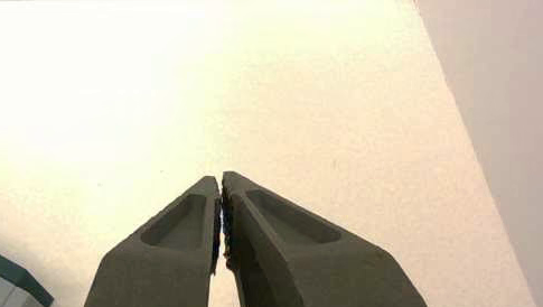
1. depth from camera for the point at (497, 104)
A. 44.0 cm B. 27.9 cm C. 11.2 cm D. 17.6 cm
A
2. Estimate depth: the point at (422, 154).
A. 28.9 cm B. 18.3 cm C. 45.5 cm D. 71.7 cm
C
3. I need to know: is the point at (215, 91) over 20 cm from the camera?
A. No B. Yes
B
